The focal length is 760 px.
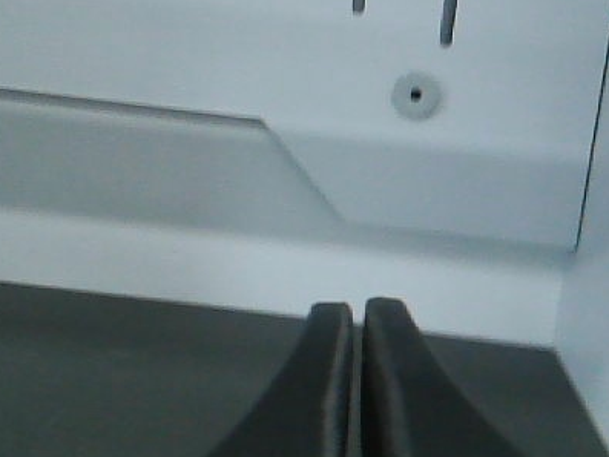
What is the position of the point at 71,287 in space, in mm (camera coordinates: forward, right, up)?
(958, -282, -70)

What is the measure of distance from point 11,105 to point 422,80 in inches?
18.69

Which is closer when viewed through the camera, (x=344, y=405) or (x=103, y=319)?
(x=344, y=405)

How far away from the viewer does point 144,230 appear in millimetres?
925

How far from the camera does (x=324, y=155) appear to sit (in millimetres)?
854

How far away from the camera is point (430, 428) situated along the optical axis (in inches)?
3.71

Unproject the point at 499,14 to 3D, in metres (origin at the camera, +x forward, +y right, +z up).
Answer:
(0.790, 0.209, 0.230)

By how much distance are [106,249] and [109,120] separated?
158 millimetres

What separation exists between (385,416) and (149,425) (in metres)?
0.601

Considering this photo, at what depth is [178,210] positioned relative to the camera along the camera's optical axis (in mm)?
912

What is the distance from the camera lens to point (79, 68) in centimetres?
86.3

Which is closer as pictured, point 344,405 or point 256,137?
point 344,405

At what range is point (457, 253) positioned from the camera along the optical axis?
2.898 feet

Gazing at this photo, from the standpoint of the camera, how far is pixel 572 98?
803mm

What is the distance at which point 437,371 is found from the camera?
108 mm

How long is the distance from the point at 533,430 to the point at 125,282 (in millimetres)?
504

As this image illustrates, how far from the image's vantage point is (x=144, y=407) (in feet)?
2.283

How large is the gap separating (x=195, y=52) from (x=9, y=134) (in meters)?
0.247

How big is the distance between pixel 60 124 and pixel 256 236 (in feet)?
0.858

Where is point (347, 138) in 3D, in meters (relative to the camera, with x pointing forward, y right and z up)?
(0.845, 0.048, 0.101)

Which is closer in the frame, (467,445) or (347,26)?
(467,445)

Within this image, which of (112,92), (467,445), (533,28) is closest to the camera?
(467,445)

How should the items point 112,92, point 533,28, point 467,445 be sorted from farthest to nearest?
1. point 112,92
2. point 533,28
3. point 467,445
